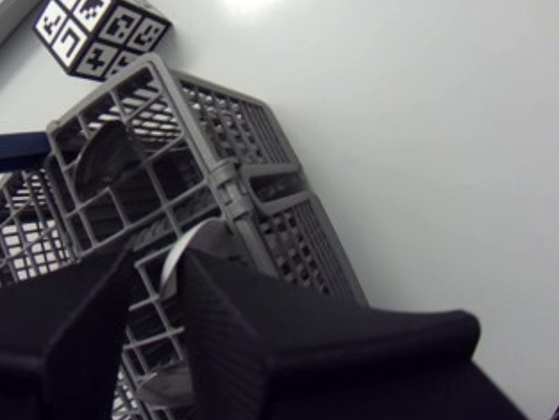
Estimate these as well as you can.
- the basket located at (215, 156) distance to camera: 4.8 inches
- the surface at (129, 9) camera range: 8.4 inches
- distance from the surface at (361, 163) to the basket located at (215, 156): 5.0 inches
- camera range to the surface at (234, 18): 9.5 inches
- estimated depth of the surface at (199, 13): 9.7 inches
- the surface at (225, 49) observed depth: 9.7 inches
